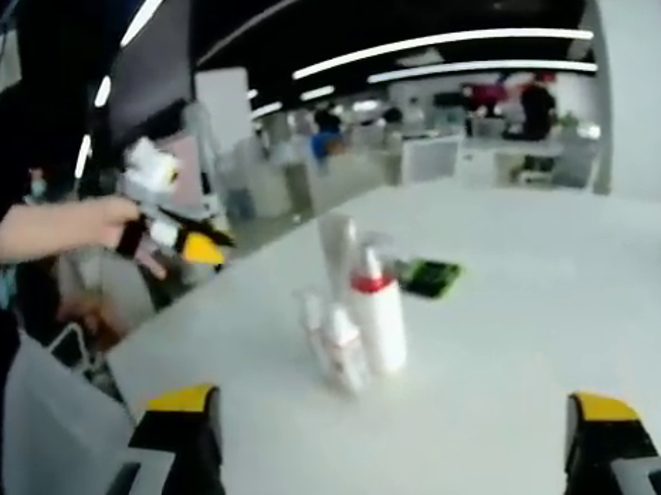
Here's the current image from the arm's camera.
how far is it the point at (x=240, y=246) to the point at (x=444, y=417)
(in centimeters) 316 cm
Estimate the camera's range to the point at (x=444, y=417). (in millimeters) 250 mm
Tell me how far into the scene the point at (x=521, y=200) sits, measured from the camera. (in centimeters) 79 cm
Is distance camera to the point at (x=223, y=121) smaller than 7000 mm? Yes
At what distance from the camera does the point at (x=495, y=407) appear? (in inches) 9 in
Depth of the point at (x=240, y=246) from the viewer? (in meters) 3.20 m
